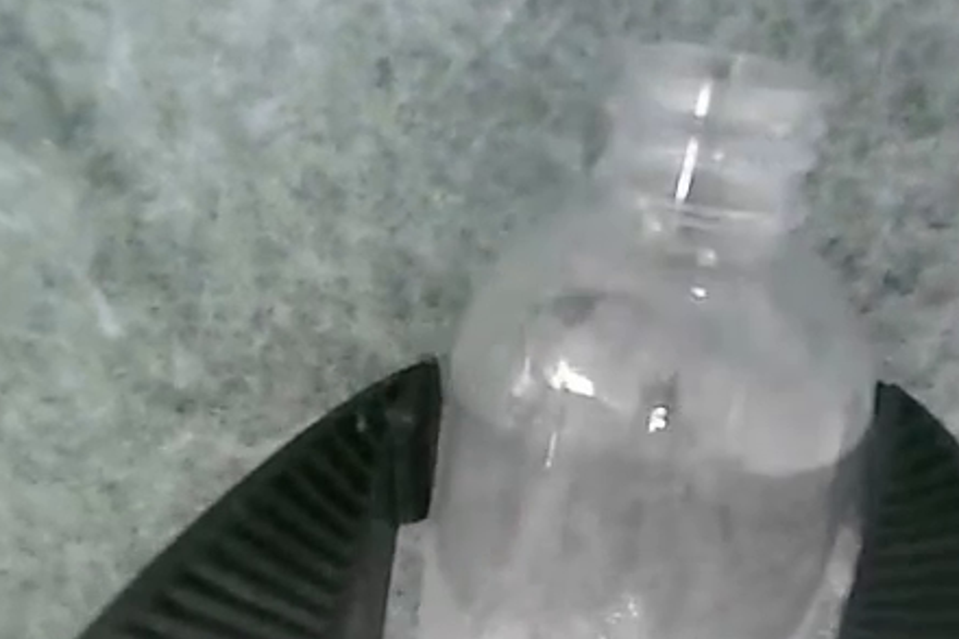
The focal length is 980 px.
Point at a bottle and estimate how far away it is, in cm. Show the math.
Location: (692, 317)
Endpoints: (448, 391), (859, 441)
Size in the image = √((859 − 448)² + (441 − 391)²) = 414 px
Physical size ≈ 5.0 cm
Depth = focal length × physical size / size in the image = 980 × 5.0 / 414 = 11.8 cm
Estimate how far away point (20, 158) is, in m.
0.115
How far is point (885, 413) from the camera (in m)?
0.119
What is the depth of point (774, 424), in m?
0.116
